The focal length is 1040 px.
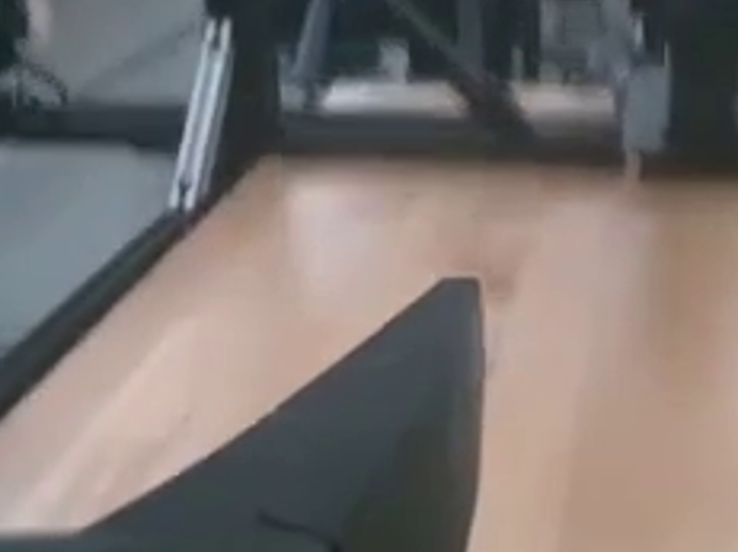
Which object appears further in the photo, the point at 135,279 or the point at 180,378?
the point at 135,279

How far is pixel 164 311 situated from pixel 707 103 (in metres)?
0.397

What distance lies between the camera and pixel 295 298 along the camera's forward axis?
62.5cm

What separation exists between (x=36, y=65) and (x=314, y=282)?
1.282 feet

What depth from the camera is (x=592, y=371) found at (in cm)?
52.8

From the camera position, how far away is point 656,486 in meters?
0.444

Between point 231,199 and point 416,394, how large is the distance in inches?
27.09

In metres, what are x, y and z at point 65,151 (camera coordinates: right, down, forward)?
(-0.237, -0.102, 0.866)

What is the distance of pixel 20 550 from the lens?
4.2 cm

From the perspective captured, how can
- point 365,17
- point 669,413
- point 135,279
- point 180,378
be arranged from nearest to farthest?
point 669,413
point 180,378
point 135,279
point 365,17

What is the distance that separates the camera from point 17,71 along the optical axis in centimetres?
88.2

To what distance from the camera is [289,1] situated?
77.7cm

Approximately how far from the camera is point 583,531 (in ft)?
1.397

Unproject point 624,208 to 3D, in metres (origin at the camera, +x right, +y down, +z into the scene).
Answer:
(0.177, -0.046, 0.700)

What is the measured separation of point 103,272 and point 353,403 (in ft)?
1.984

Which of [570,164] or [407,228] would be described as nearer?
[407,228]

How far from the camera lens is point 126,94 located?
891 millimetres

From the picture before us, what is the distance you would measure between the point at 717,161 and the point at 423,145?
225mm

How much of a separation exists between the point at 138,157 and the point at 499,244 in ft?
1.075

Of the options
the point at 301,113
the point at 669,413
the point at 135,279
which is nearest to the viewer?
the point at 669,413

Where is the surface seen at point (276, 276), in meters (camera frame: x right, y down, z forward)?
(-0.054, -0.002, 0.653)

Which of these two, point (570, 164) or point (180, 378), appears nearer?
point (180, 378)

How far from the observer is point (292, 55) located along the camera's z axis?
81.3cm
